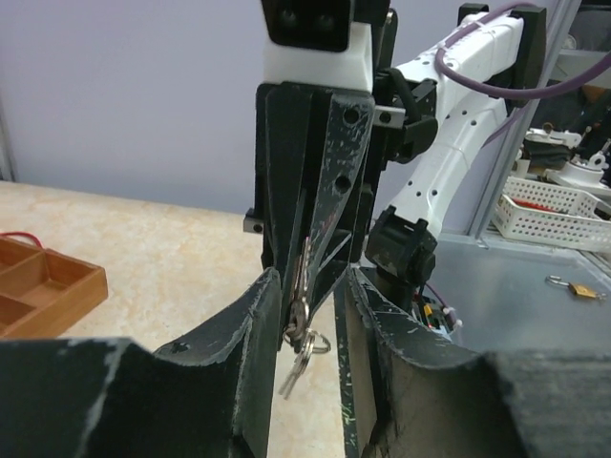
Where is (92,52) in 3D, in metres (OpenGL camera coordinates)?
(-0.399, 0.325, -0.674)

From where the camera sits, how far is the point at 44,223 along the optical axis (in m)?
0.621

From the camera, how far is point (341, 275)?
217 mm

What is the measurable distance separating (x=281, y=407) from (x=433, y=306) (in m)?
0.298

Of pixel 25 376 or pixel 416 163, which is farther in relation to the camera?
pixel 416 163

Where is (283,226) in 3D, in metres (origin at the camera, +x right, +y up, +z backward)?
(-0.013, 0.001, -0.177)

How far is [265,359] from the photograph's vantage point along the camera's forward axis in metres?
0.095

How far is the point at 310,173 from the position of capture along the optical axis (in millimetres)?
185

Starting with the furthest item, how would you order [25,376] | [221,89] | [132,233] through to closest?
[221,89]
[132,233]
[25,376]

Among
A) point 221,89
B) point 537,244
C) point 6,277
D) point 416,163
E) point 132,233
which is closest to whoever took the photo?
point 6,277

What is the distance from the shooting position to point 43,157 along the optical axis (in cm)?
76.8

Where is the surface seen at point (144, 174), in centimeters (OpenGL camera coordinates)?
(-34.6, 11.6, -77.4)

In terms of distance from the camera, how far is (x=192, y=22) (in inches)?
25.46

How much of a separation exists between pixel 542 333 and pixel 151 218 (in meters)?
0.687

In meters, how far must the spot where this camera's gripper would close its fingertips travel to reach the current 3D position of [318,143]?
0.071

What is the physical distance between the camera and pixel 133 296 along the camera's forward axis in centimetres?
50.1

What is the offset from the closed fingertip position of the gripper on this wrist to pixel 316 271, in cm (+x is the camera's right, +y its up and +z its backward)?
(0.2, -0.1, -2.9)

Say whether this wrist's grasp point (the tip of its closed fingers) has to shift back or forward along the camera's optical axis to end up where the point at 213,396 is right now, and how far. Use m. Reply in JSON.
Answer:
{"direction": "back", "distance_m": 0.098}

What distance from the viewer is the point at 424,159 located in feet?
1.577

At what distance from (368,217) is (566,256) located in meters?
0.792

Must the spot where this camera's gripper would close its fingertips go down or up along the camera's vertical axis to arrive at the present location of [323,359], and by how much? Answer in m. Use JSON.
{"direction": "down", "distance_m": 0.140}

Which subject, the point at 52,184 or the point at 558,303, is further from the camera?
the point at 52,184

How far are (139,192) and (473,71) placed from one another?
0.678 meters

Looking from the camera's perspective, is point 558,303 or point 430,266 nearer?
point 430,266

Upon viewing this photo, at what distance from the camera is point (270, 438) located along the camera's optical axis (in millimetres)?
356

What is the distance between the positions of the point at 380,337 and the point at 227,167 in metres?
0.721

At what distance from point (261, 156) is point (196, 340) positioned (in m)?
0.139
